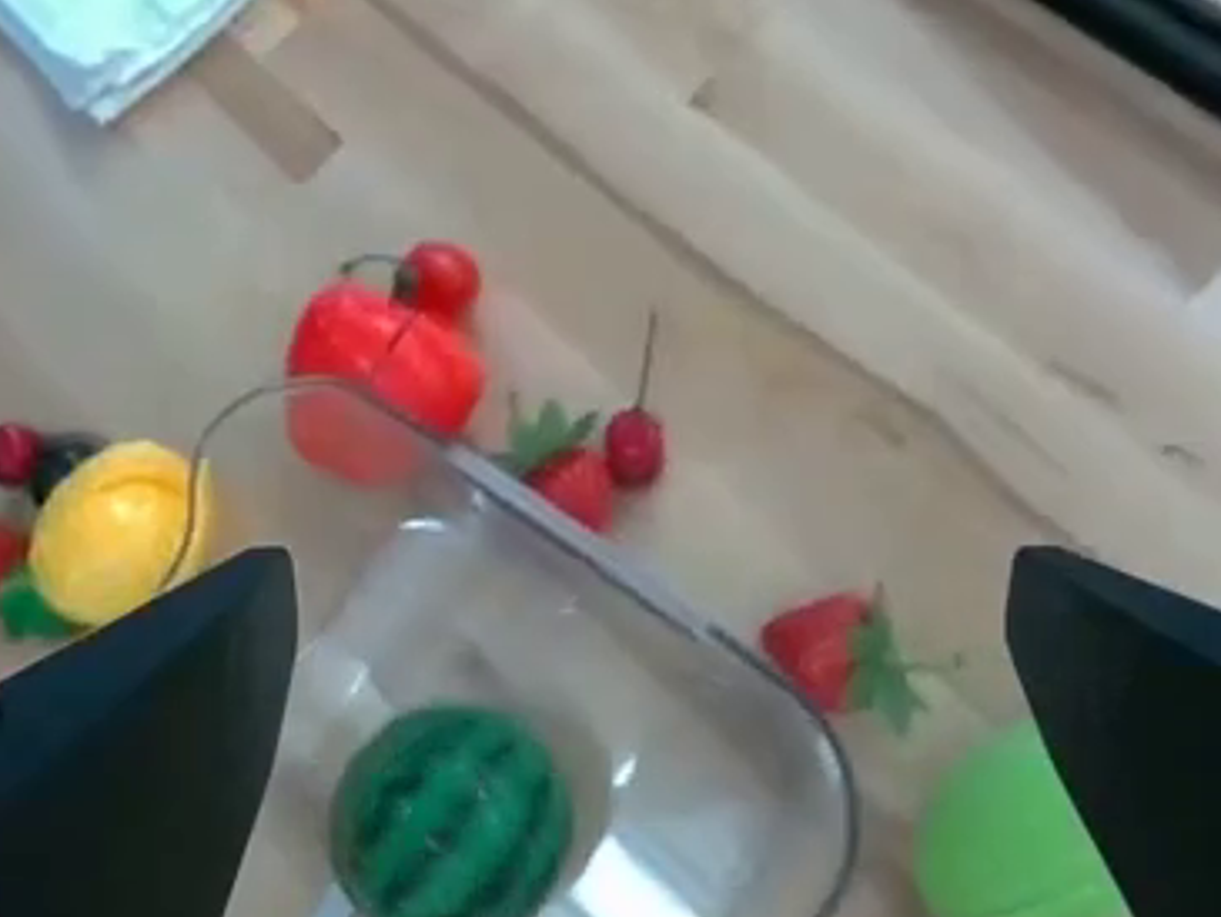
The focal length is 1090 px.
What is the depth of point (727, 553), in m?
0.326
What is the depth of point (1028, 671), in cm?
10.5
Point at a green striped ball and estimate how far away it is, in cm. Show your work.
Location: (453, 811)
Opposite edges: (332, 824), (573, 824)
Size in pixels = 573 - 332 = 241 px
True size ≈ 6.1 cm
Depth = focal length * true size / size in pixels = 1090 * 6.1 / 241 = 27.6 cm
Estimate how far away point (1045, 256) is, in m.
0.330
